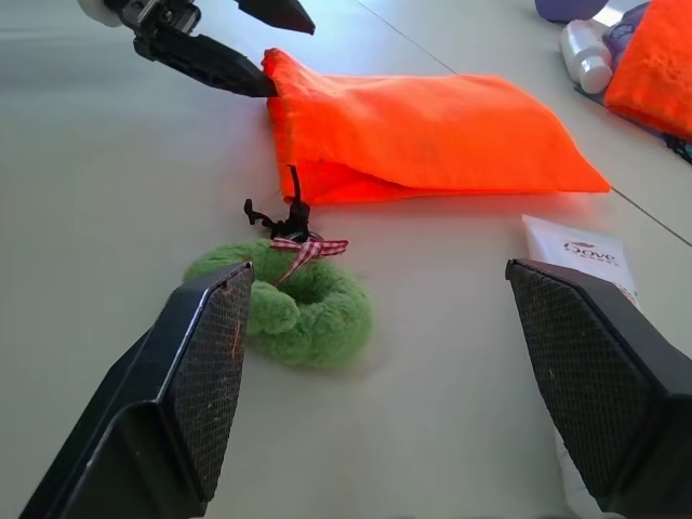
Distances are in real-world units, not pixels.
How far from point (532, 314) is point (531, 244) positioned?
14.6 centimetres

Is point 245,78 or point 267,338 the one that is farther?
point 245,78

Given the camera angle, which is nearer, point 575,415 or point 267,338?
point 575,415

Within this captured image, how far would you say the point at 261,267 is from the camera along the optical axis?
169 mm

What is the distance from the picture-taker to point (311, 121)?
23.0cm

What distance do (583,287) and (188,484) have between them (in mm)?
73

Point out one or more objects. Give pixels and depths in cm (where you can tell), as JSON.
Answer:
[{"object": "tube", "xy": [579, 254], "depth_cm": 22.3}, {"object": "green ring", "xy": [293, 302]}]

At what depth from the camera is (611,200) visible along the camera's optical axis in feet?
0.911

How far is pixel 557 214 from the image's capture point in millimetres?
254

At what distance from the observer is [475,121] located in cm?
26.3

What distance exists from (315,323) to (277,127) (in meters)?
0.152

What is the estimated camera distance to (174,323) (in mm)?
68

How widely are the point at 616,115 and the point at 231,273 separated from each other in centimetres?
42.9

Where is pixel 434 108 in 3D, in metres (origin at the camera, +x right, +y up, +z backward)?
(0.057, 0.094, -0.267)

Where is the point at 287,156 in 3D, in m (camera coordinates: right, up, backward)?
(-0.028, 0.052, -0.216)

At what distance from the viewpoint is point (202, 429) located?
6.7 cm

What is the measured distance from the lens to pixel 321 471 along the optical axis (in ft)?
0.421

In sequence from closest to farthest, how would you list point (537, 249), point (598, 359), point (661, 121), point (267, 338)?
1. point (598, 359)
2. point (267, 338)
3. point (537, 249)
4. point (661, 121)
